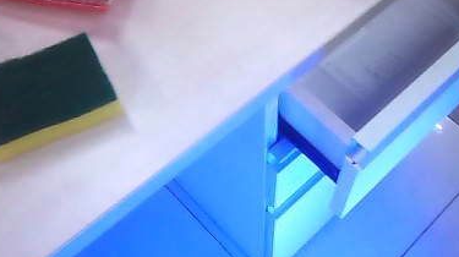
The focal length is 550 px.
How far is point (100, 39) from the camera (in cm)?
47.9
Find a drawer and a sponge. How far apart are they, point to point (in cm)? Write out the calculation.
Drawer: pixel (382, 89), depth ≈ 66.6 cm
Sponge: pixel (20, 104), depth ≈ 40.7 cm
Difference across the image ≈ 30.1 cm
Depth difference = 66.6 - 40.7 = 25.9 cm
Distance = sqrt(difference across the image^2 + depth difference^2) = sqrt(30.1^2 + 25.9^2) = 39.7 cm
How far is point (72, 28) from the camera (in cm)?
48.2
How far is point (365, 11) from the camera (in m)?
0.522
